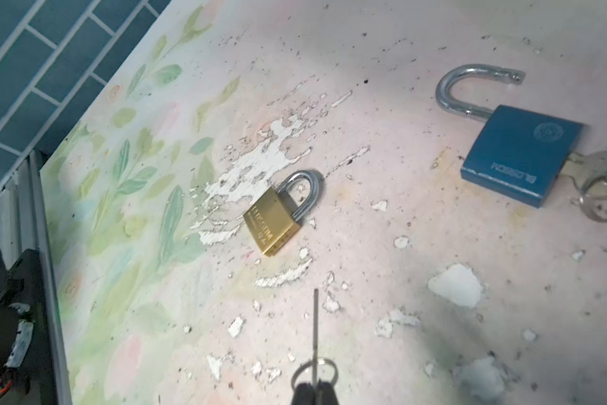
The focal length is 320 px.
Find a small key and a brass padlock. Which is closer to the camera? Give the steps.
Small key: at (602, 173), depth ≈ 13.4 cm
Brass padlock: at (272, 224), depth ≈ 19.6 cm
Compare the depths: 13.4 < 19.6
Closer to the camera: small key
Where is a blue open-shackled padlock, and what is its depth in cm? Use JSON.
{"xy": [517, 159], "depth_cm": 13.9}
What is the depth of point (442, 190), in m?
0.164
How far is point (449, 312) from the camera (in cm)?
14.4
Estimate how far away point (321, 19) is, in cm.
26.1
